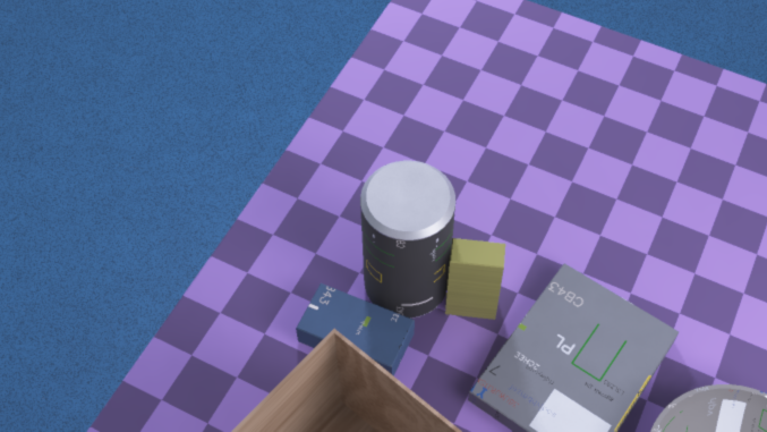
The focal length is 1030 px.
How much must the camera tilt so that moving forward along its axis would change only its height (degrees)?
33
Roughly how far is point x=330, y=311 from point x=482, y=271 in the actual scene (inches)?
4.7
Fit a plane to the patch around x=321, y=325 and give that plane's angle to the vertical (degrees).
90
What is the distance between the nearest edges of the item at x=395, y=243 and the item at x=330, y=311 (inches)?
0.2
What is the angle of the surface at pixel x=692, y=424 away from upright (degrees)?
40
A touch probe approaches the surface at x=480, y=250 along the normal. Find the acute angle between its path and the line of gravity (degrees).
0
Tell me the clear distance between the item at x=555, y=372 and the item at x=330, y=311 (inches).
2.2
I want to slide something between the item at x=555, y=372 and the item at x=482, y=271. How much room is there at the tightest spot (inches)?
0.8
